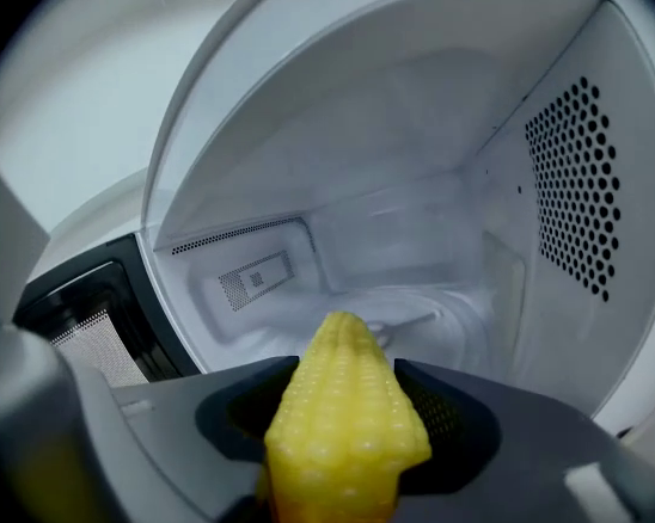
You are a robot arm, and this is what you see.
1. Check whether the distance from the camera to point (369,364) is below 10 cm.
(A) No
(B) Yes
B
